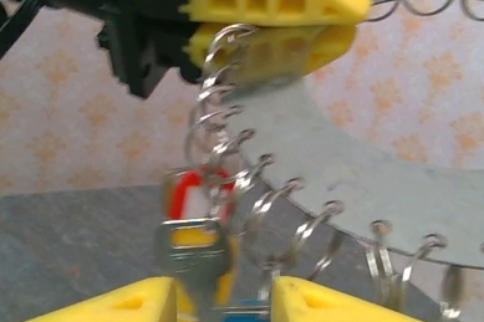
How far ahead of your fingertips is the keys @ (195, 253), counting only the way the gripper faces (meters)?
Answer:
About 0.045 m along the axis.
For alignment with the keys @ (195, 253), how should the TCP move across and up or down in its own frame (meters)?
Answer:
You'd move 0.009 m left and 0.028 m down.
